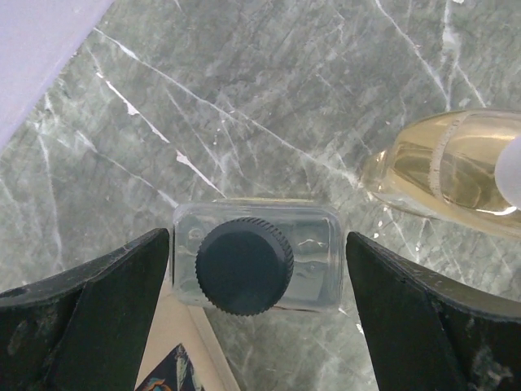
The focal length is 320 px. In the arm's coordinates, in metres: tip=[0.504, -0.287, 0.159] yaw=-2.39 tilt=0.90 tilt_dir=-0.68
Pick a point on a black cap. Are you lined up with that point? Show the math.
Black cap: pixel (245, 257)
Going straight down, the gripper lands at: (262, 237)
Offset right in the picture ≈ 0.001 m
Offset up in the picture ≈ -0.004 m
Picture right, in the arm's axes = (cos(yaw), sin(yaw)) = (cos(-2.39), sin(-2.39)) = (-0.731, -0.683)
Picture up, in the arm's axes = (-sin(yaw), cos(yaw)) = (0.683, -0.731)
Move = offset right × picture right + offset up × picture up = 0.001 × (-0.731, -0.683) + (-0.004) × (0.683, -0.731) = (-0.003, 0.002) m
New position = tip + move = (0.504, -0.287) + (-0.003, 0.002) = (0.501, -0.285) m
Distance to move = √((-0.003)² + 0.002²) = 0.004 m
Lined up (within 0.02 m)? 0.004 < 0.02, so yes
